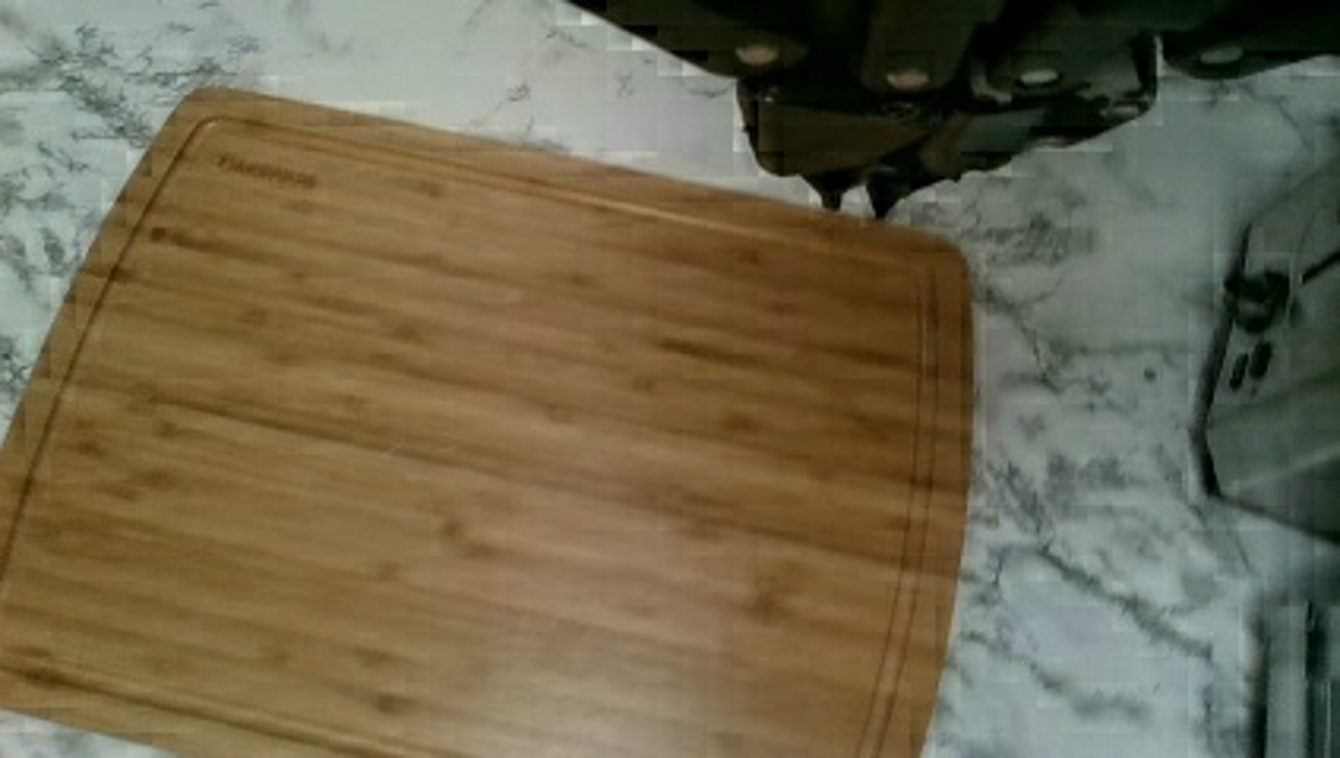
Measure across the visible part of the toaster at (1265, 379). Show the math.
Physical size ≈ 15.0 cm
Opposite edges: (1265, 203), (1265, 516)
Size in pixels = 516 - 203 = 313 px
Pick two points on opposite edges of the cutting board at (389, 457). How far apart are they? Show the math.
Physical size ≈ 41.9 cm
Opposite edges: (30, 387), (954, 569)
Size in pixels = √((954 - 30)² + (569 - 387)²) = 942 px
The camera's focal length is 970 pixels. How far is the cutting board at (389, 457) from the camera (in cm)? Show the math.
Depth = focal length × physical size / size in pixels = 970 × 41.9 / 942 = 43.1 cm
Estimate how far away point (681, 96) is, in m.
0.511
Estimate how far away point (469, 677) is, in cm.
40.6
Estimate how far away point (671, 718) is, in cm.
40.4
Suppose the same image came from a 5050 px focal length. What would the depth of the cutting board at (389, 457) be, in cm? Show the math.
Depth = focal length × physical size / size in pixels = 5050 × 41.9 / 942 = 224.6 cm
